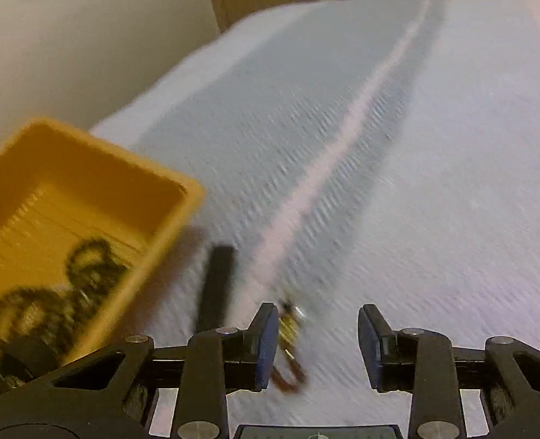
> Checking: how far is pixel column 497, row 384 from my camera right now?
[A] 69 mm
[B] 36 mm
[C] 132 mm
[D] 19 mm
[A] 69 mm
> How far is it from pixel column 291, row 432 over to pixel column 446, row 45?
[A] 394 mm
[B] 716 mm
[B] 716 mm
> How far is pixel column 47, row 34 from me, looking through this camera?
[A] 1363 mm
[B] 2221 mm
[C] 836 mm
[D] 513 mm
[A] 1363 mm
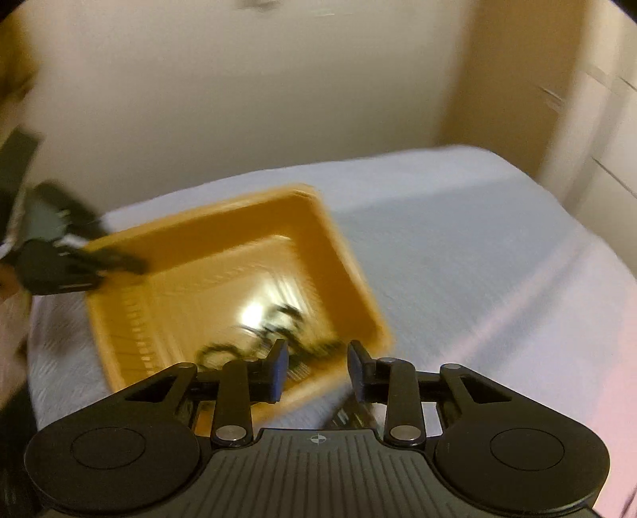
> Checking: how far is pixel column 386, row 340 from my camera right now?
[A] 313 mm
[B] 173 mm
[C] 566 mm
[A] 313 mm
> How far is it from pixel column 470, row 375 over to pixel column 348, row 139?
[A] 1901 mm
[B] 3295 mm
[A] 1901 mm
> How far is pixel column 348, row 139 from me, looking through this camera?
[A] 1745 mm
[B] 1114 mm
[A] 1745 mm
